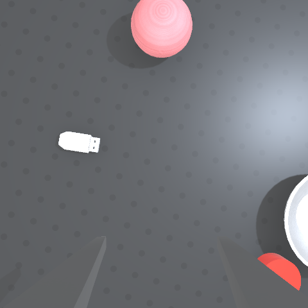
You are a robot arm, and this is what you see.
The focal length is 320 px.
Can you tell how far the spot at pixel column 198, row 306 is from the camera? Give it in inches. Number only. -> 12.2
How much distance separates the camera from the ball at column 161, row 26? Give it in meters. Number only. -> 0.266
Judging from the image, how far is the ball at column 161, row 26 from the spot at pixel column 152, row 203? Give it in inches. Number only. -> 6.5
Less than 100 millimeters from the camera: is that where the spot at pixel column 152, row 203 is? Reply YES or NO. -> NO
